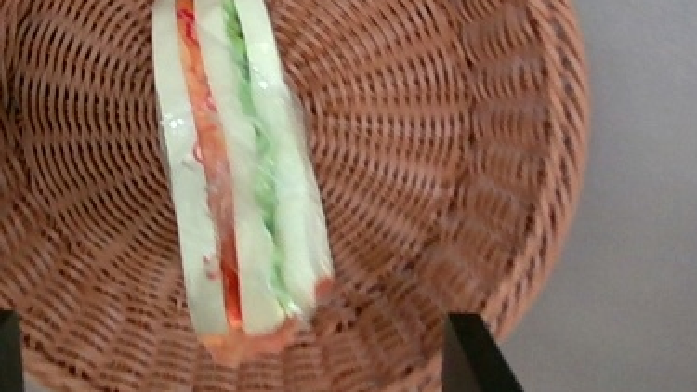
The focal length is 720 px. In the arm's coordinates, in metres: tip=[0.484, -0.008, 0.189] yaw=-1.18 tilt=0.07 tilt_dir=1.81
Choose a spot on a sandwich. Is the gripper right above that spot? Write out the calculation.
Sandwich: at (236, 168)
Going straight down, the gripper lands at: (272, 204)
Offset right in the picture ≈ -0.014 m
Offset up in the picture ≈ 0.010 m
Picture right, in the arm's axes = (cos(yaw), sin(yaw)) = (cos(-1.18), sin(-1.18)) = (0.381, -0.925)
Picture up, in the arm's axes = (-sin(yaw), cos(yaw)) = (0.925, 0.381)
Move = offset right × picture right + offset up × picture up = -0.014 × (0.381, -0.925) + 0.010 × (0.925, 0.381) = (0.004, 0.017) m
Goal = tip + move = (0.484, -0.008) + (0.004, 0.017) = (0.488, 0.009) m
Length of the move = √(0.004² + 0.017²) = 0.017 m
Lined up (within 0.02 m)? 0.017 < 0.02, so yes
